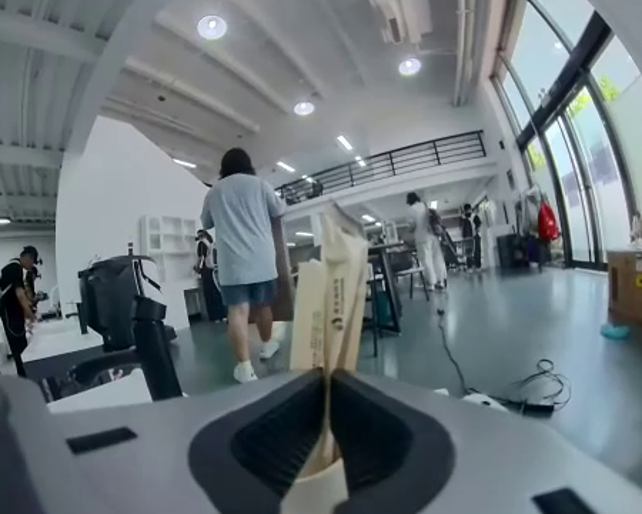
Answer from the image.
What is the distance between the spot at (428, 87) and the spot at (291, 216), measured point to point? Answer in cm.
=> 593.9 centimetres
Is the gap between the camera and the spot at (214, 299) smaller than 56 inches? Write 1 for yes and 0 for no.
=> 0
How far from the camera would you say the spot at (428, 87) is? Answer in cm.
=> 496.2 centimetres
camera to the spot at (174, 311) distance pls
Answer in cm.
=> 291.8 centimetres
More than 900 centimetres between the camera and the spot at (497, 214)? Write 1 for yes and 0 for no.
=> 0
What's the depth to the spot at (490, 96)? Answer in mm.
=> 3470 millimetres
